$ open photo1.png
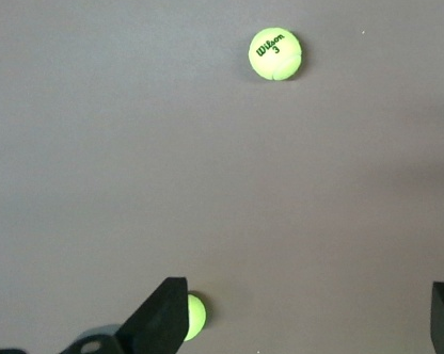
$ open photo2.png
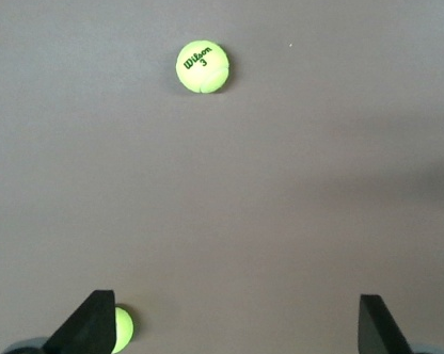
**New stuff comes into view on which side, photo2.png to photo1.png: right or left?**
Left

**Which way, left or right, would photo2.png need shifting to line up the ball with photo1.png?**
Right

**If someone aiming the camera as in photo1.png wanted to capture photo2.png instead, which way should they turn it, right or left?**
Right

